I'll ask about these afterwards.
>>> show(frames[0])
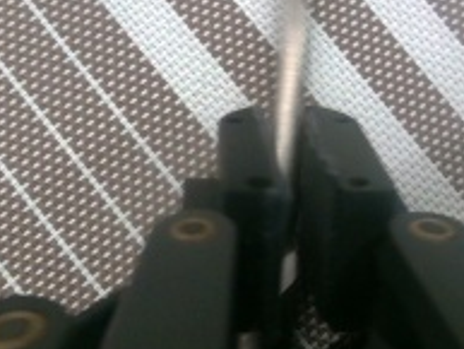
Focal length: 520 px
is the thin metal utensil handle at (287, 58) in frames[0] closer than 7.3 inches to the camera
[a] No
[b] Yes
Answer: b
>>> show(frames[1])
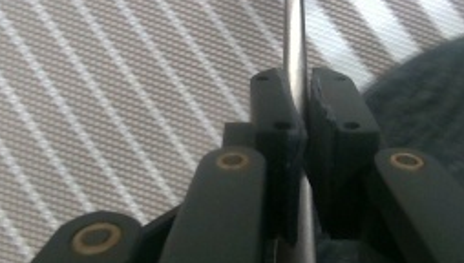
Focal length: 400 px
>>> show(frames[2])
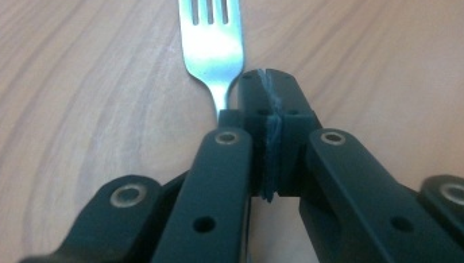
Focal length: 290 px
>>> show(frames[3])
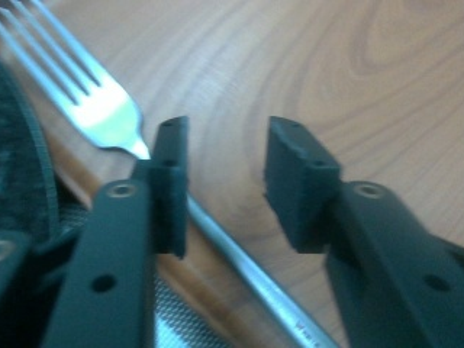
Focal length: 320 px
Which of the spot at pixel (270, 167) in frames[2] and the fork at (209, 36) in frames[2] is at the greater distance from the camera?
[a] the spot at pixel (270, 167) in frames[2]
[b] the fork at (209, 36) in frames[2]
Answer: b
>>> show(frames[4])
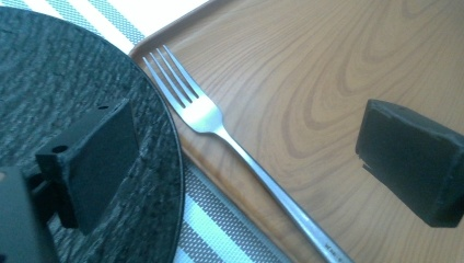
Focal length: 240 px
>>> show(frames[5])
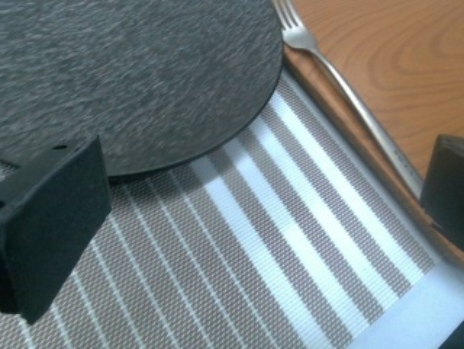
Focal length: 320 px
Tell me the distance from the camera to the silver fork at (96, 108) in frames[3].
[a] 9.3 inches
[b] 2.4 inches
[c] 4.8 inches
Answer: c
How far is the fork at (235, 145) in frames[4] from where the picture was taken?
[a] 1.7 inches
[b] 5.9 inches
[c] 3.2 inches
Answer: b
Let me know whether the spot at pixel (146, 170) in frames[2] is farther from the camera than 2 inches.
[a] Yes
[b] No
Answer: a
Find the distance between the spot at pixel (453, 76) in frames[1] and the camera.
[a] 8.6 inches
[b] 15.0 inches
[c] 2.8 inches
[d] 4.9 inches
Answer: d
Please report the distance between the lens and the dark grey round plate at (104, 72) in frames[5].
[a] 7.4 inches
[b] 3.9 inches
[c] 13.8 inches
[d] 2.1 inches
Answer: a
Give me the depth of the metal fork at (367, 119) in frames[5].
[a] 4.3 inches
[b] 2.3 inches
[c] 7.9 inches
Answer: c
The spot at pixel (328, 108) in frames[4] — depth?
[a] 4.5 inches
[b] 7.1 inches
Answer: b
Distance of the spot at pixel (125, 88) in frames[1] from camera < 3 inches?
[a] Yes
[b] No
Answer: b
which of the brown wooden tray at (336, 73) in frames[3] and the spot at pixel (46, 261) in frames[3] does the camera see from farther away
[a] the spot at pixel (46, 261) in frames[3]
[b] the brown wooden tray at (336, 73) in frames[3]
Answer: b
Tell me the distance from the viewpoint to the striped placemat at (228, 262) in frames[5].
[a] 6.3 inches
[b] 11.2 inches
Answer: a
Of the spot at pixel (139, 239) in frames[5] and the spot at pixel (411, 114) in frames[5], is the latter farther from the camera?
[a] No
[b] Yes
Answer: b
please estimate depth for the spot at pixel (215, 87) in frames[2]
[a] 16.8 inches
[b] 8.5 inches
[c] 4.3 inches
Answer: c
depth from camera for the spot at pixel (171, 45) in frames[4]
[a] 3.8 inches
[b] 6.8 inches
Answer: b
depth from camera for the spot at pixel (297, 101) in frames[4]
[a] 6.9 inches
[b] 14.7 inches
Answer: a
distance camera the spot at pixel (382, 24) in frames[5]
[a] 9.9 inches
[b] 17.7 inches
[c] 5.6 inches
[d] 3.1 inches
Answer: a
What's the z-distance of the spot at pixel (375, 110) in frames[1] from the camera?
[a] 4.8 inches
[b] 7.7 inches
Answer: a
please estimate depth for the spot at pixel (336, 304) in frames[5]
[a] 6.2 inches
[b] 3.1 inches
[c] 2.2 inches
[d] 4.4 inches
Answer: a
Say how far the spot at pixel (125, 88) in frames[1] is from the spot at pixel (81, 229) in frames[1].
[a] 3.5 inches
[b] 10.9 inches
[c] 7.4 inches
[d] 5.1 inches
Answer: a
